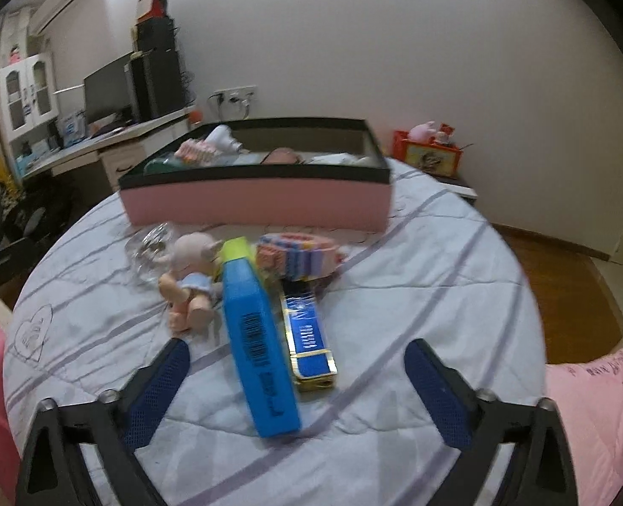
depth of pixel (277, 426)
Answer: That's 9.6 cm.
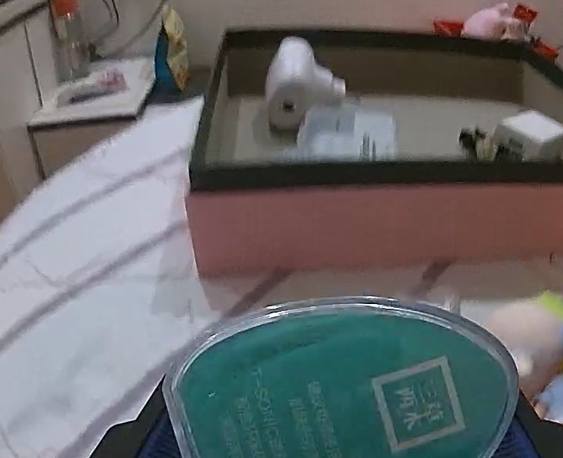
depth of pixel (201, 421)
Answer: That's 8.0 cm.
